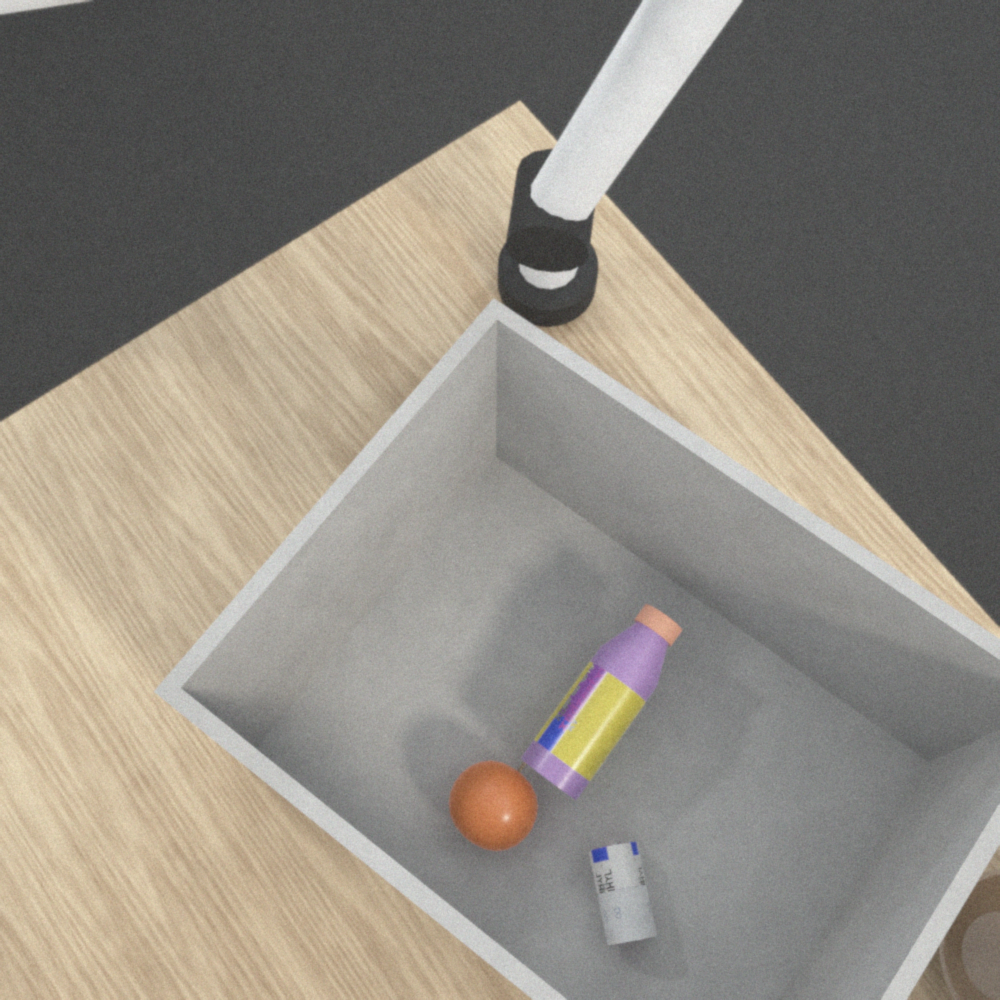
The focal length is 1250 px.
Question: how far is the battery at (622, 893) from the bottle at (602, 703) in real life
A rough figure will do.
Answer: Measured in 3D, the distance from the bottle at (602, 703) to the battery at (622, 893) is 124 mm.

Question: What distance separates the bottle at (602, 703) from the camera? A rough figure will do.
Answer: The camera is separated from the bottle at (602, 703) by 808 mm.

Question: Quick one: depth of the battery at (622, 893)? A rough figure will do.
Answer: The battery at (622, 893) sits 808 mm from the camera.

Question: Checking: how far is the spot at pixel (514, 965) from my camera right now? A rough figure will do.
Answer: The z-distance from the camera to the spot at pixel (514, 965) is 620 mm.

